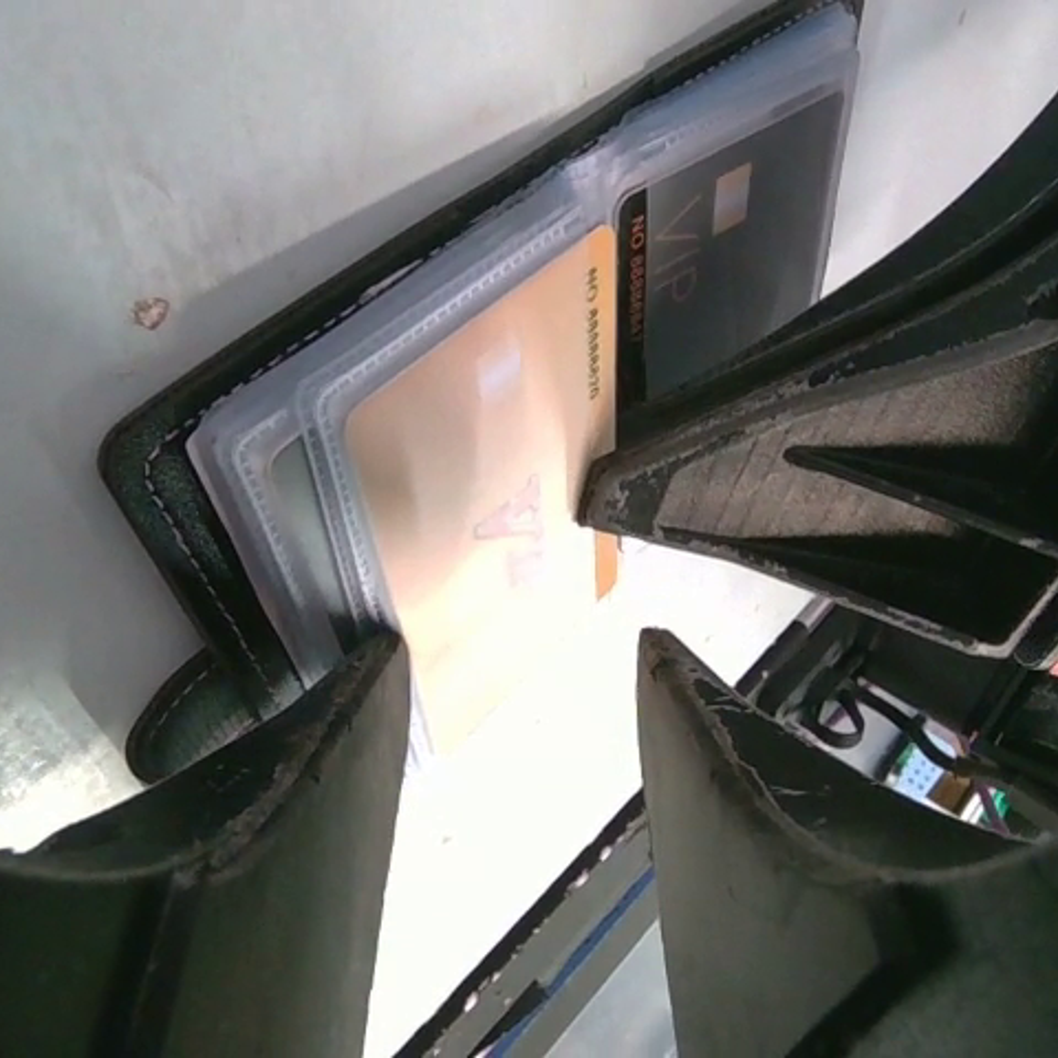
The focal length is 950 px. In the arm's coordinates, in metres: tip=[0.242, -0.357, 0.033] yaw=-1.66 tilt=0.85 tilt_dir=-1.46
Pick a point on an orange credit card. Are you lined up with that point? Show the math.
Orange credit card: pixel (477, 439)
Going straight down, the gripper lands at: (447, 599)
Error right in the picture ≈ 0.009 m
Error up in the picture ≈ 0.028 m
Picture right, in the arm's axes = (cos(yaw), sin(yaw)) = (cos(-1.66), sin(-1.66)) = (-0.089, -0.996)
Picture up, in the arm's axes = (-sin(yaw), cos(yaw)) = (0.996, -0.089)
Move = error right × picture right + error up × picture up = 0.009 × (-0.089, -0.996) + 0.028 × (0.996, -0.089) = (0.027, -0.011) m
Target = tip + move = (0.242, -0.357) + (0.027, -0.011) = (0.269, -0.368) m
Distance to move = √(0.027² + (-0.011)²) = 0.029 m
Lined up (within 0.02 m)? 0.029 ≥ 0.02, so no
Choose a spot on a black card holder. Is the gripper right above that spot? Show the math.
Black card holder: pixel (236, 684)
Going straight down, the gripper lands at: (447, 599)
Error right in the picture ≈ -0.036 m
Error up in the picture ≈ 0.005 m (as if seen from straight overhead; perspective puts the point's pixel below the landing spot)
Picture right, in the arm's axes = (cos(yaw), sin(yaw)) = (cos(-1.66), sin(-1.66)) = (-0.089, -0.996)
Picture up, in the arm's axes = (-sin(yaw), cos(yaw)) = (0.996, -0.089)
Move = error right × picture right + error up × picture up = -0.036 × (-0.089, -0.996) + 0.005 × (0.996, -0.089) = (0.008, 0.035) m
Target = tip + move = (0.242, -0.357) + (0.008, 0.035) = (0.250, -0.322) m
Distance to move = √(0.008² + 0.035²) = 0.036 m
Lined up (within 0.02 m)? 0.036 ≥ 0.02, so no
